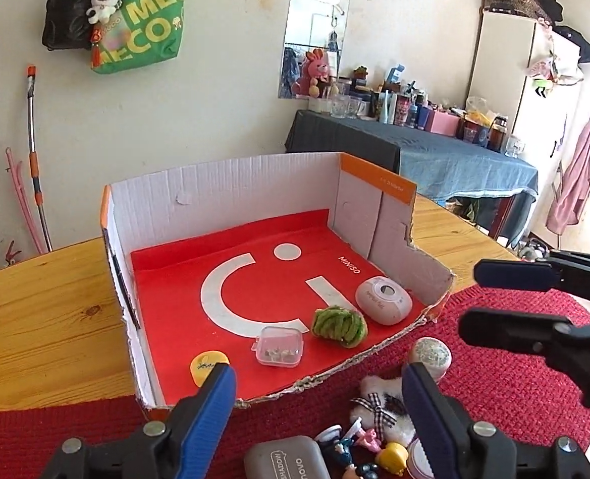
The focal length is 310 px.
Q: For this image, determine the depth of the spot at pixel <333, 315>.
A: The camera's distance to the spot at pixel <333, 315> comes out to 233 millimetres.
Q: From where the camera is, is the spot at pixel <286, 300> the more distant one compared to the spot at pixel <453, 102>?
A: nope
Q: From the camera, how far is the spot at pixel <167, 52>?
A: The spot at pixel <167, 52> lies at roughly 865 millimetres from the camera.
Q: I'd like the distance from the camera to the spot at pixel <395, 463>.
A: Along the camera's viewing axis, the spot at pixel <395, 463> is 144 millimetres out.
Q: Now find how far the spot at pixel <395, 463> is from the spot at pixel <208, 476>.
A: The straight-line distance between the spot at pixel <208, 476> and the spot at pixel <395, 463> is 118 millimetres.
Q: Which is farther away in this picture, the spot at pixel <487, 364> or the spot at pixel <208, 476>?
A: Out of the spot at pixel <487, 364> and the spot at pixel <208, 476>, the one further from the camera is the spot at pixel <487, 364>.
